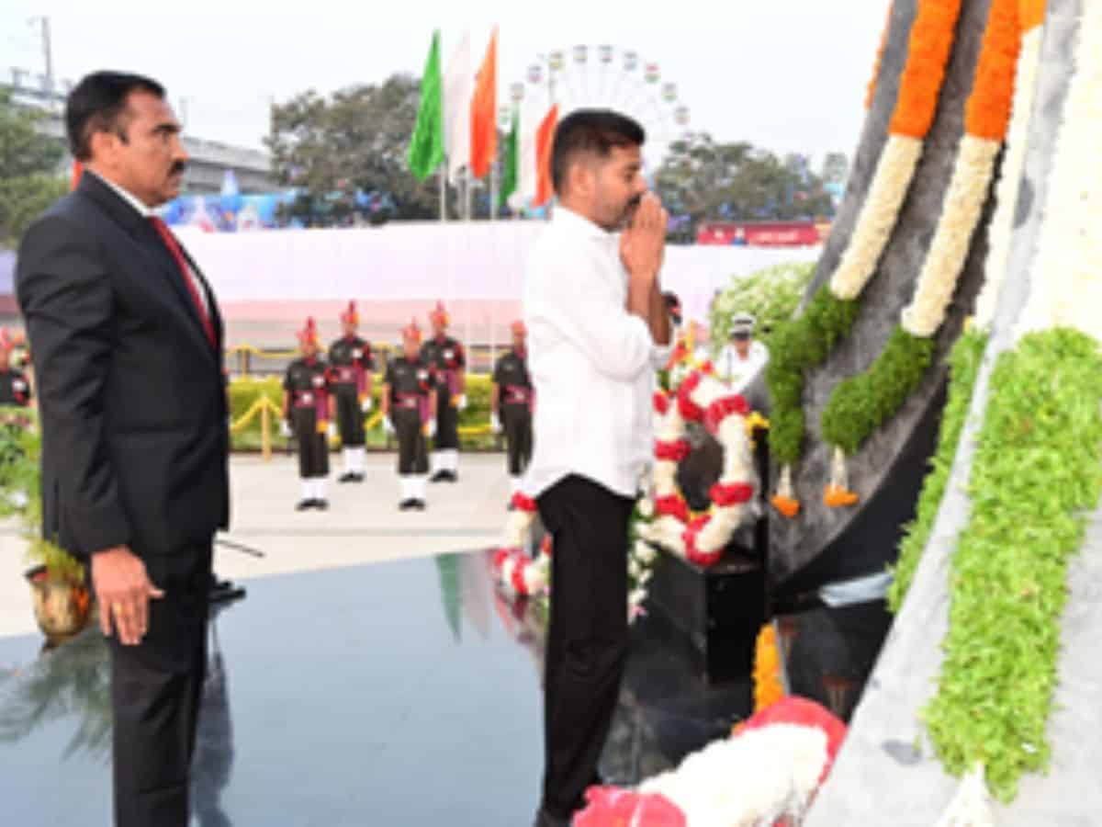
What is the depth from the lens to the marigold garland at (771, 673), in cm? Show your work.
Opposite edges: (766, 624), (770, 705)
True span parallel to the image plane: about 26.6 cm
Span in pixels = sqrt((770 - 766)^2 + (705 - 624)^2) = 81 px
Focal length: about 1040 px
Distance = focal length * true span / span in pixels = 1040 * 26.6 / 81 = 341.5 cm
